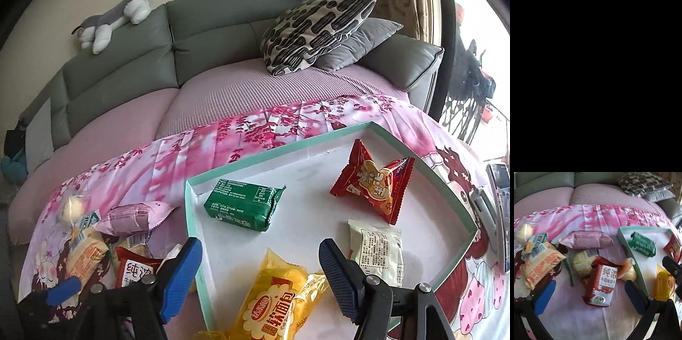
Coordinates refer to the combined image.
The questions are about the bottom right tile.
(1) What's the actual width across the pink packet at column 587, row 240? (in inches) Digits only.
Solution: 1.5
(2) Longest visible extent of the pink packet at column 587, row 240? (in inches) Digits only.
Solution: 3.9
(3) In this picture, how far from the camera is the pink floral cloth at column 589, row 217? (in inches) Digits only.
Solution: 9.9
